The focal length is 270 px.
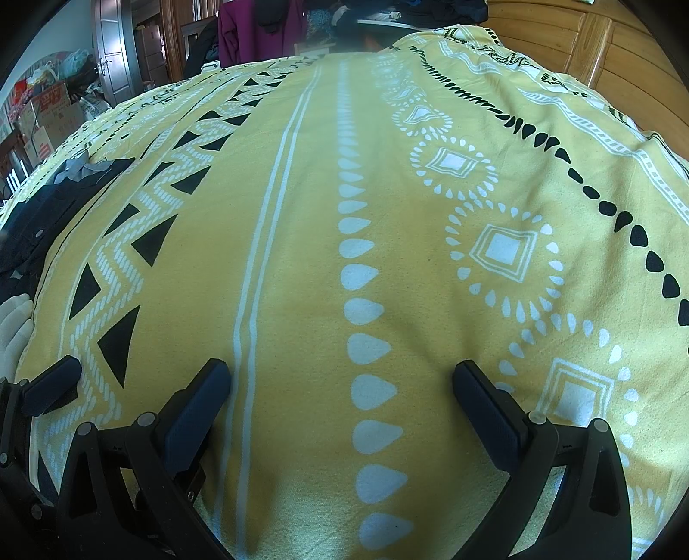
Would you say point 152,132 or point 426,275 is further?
point 152,132

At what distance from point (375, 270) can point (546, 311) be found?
3.96 inches

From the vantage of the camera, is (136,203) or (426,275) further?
(136,203)

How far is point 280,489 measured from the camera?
81mm

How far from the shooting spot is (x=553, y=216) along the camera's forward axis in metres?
0.14

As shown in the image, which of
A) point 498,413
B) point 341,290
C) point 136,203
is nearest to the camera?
point 498,413

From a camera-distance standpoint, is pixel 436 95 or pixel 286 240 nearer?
pixel 286 240

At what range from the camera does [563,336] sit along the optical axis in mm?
102

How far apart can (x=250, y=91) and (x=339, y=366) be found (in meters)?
0.53

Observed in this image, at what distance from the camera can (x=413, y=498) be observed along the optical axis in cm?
7.8

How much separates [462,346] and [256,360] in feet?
0.32

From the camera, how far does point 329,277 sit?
0.14 meters

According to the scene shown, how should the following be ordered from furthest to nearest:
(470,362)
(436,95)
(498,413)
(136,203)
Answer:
(436,95)
(136,203)
(470,362)
(498,413)

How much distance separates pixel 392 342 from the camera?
0.389ft

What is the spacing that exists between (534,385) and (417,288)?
0.263 feet

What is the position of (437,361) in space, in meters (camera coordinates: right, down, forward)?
(0.044, 0.033, 0.113)

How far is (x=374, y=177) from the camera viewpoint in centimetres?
19.1

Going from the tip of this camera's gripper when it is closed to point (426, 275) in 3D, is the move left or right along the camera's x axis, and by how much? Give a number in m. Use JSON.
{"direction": "right", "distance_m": 0.045}

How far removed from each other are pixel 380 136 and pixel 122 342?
27.9cm

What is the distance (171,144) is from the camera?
0.854 feet

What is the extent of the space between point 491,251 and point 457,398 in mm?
93

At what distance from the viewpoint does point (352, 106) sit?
0.954ft

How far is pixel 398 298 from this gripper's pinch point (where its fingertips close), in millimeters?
42

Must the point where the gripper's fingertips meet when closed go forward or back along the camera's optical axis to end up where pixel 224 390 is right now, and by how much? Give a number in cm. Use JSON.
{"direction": "back", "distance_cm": 2.9}

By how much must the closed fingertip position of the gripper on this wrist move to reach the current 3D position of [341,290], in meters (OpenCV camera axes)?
(-0.001, -0.036, 0.005)

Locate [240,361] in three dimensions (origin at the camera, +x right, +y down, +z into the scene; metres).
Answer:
(-0.048, 0.033, 0.114)

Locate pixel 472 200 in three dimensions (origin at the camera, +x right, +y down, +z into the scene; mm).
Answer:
(97, -67, 171)
